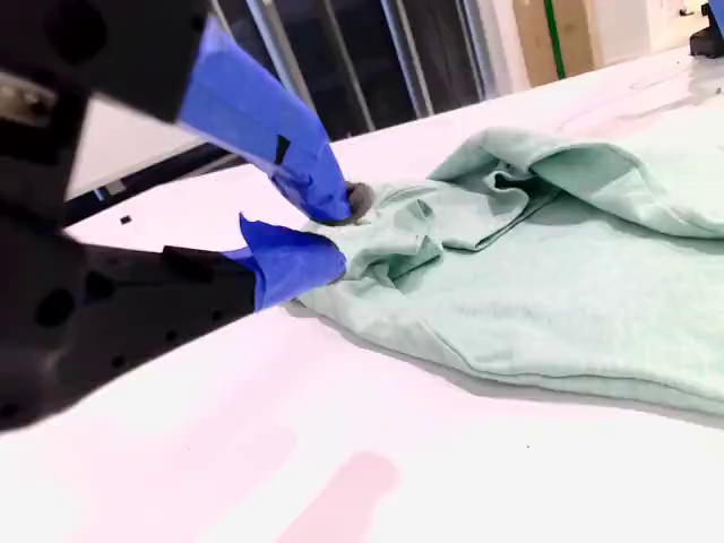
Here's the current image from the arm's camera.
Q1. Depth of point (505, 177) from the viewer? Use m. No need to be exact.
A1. 0.07

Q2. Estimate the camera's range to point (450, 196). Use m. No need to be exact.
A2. 0.08

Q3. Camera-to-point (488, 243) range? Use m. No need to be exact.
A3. 0.07

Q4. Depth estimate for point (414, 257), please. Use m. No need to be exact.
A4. 0.07

